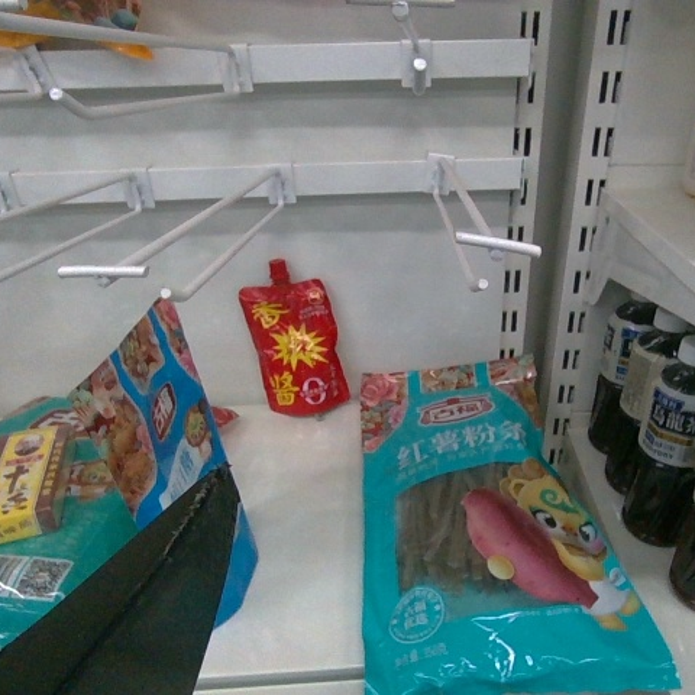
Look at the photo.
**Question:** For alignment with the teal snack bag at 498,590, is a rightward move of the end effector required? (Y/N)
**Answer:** Y

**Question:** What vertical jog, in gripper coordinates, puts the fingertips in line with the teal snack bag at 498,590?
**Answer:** The up/down move of the end effector in its own frame that lines it up with the teal snack bag at 498,590 is 27.5 centimeters down.

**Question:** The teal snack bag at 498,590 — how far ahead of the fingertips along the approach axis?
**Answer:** The along-axis distance from the fingertips to the teal snack bag at 498,590 works out to 19.4 centimeters.

